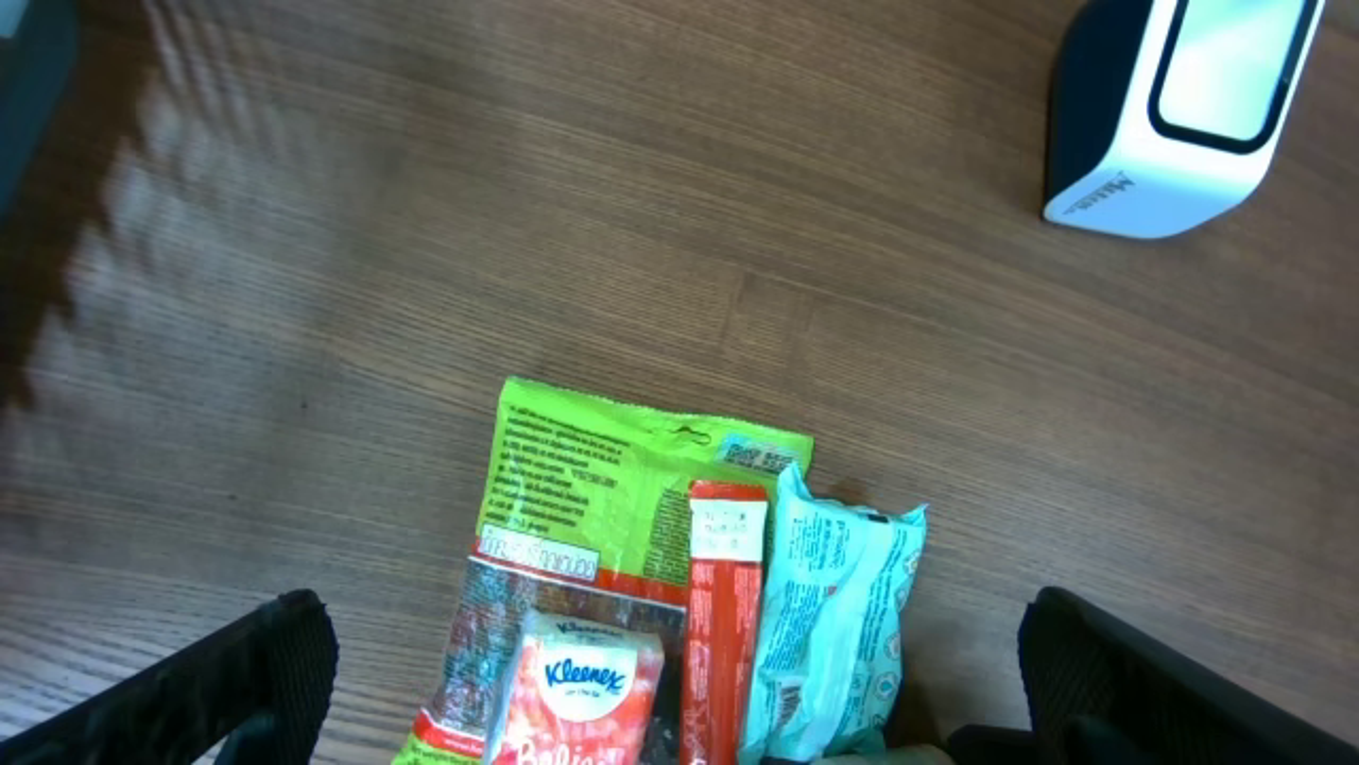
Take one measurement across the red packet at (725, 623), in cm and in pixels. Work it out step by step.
Real size ≈ 2.8 cm
Edge pixels: (689, 622), (757, 625)
Size in the image = √((757 - 689)² + (625 - 622)²) = 68 px
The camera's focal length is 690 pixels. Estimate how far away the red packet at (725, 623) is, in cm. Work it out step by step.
Distance from the camera = focal length · real size / size in the image = 690 · 2.8 / 68 = 28.4 cm
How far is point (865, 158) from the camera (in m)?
0.35
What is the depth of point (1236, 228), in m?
0.40
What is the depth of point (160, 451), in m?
0.27
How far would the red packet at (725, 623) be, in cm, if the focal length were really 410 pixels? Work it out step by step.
Distance from the camera = focal length · real size / size in the image = 410 · 2.8 / 68 = 16.9 cm
